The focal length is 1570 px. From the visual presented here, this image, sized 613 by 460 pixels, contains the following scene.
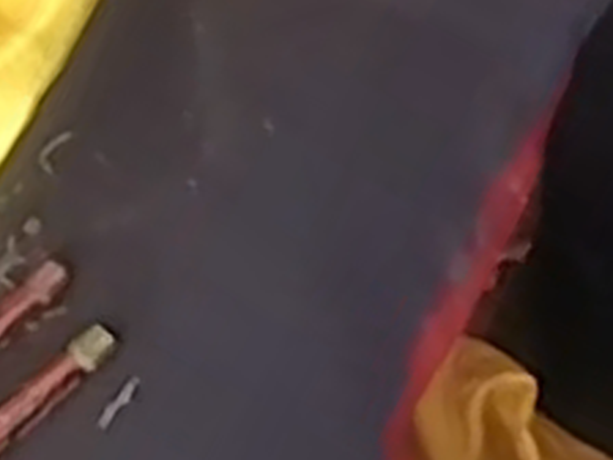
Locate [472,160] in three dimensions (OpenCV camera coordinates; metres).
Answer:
(0.056, -0.024, 0.534)

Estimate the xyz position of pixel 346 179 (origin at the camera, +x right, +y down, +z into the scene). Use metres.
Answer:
(0.013, -0.017, 0.518)

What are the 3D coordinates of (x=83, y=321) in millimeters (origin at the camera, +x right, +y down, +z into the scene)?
(-68, 28, 477)

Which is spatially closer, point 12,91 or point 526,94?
point 12,91

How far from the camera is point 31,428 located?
45.9cm

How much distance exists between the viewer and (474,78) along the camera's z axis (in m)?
0.548

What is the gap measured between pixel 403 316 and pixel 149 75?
122mm

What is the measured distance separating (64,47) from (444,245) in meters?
0.179

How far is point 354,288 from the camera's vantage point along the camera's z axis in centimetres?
50.6

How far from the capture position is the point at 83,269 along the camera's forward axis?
49.0 cm

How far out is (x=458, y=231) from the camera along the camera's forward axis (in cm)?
52.2

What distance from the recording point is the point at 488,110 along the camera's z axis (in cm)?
54.3

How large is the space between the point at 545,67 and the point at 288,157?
0.334 feet

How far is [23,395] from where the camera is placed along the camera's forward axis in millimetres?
462

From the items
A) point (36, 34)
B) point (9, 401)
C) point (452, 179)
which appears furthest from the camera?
point (452, 179)

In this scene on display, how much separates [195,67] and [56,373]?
128mm

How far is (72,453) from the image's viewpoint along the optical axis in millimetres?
462

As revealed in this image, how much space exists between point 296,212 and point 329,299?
1.22 inches

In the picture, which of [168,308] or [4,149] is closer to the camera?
[4,149]

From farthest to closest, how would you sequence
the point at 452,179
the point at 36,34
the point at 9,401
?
the point at 452,179
the point at 9,401
the point at 36,34

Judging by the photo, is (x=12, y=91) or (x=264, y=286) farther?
(x=264, y=286)

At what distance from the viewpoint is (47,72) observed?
1.276ft

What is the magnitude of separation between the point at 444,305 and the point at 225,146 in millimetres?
89
